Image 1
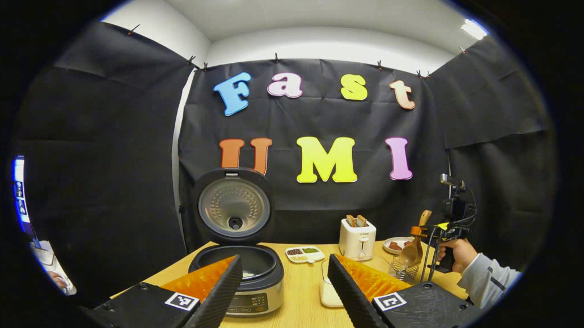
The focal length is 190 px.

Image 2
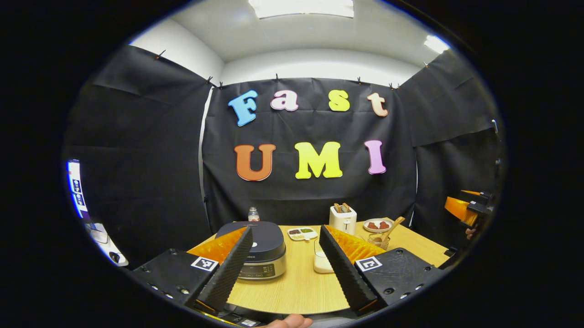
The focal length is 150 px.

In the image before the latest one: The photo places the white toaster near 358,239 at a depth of 0.562 meters.
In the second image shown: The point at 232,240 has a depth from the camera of 0.105 meters.
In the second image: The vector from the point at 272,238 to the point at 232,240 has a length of 0.292 meters.
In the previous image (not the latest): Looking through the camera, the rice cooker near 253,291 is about 0.244 meters away.
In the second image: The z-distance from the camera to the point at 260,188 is 0.963 meters.
